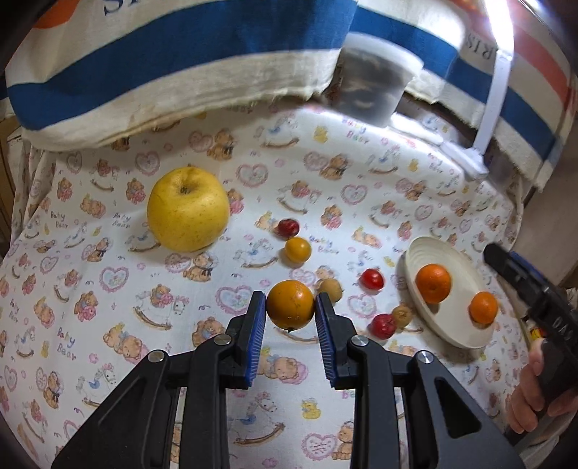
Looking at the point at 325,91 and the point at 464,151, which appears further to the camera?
the point at 464,151

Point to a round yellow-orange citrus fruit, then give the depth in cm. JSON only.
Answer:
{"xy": [290, 305], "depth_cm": 11.2}

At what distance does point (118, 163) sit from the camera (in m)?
0.205

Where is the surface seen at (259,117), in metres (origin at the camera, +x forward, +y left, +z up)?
(0.201, 0.029, 0.127)

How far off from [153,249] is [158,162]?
10.3 centimetres

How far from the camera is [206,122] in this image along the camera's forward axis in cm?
19.9

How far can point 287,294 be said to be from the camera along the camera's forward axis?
114 mm

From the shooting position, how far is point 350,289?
0.235 m

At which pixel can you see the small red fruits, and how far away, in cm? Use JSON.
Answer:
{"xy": [383, 325], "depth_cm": 18.5}

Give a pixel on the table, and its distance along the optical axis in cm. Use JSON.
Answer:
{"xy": [108, 325], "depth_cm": 14.0}

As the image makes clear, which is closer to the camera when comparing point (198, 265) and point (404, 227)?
point (198, 265)

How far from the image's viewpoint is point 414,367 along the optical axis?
6.2 centimetres

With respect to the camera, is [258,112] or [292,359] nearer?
[292,359]

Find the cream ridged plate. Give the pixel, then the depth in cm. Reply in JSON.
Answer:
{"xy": [415, 260], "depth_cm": 28.8}

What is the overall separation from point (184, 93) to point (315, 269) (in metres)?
0.221

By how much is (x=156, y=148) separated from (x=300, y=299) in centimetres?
22.8

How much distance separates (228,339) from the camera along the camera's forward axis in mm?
79

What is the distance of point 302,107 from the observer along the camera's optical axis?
20.3 cm

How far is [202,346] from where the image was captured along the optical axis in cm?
7.4

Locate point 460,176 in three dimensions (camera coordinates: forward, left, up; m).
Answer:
(0.257, -0.266, 0.099)

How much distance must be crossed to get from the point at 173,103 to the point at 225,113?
6.3 cm
